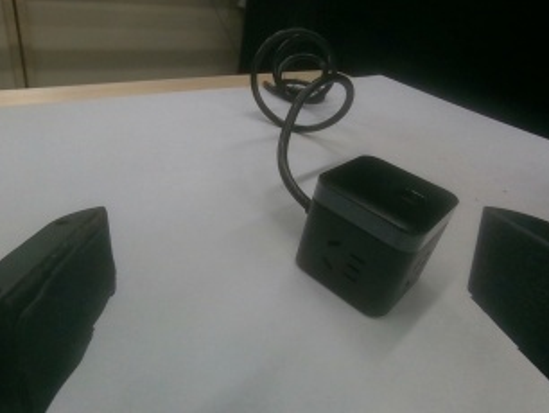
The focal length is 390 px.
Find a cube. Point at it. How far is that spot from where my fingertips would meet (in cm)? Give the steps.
Where the fingertips would meet: pixel (284, 223), depth ≈ 11.4 cm
Cube: pixel (374, 230), depth ≈ 18.2 cm
Ahead = object depth - fingertip depth = 18.2 - 11.4 = 6.8 cm
Right of the fingertips ≈ 4.8 cm
Down from the fingertips ≈ 0.8 cm
Straight-line distance = sqrt(ahead^2 + right^2 + down^2) = sqrt(6.8^2 + 4.8^2 + 0.8^2) = 8.4 cm
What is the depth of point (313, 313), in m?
0.198
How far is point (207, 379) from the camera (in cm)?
15.9
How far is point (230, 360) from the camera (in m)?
0.167
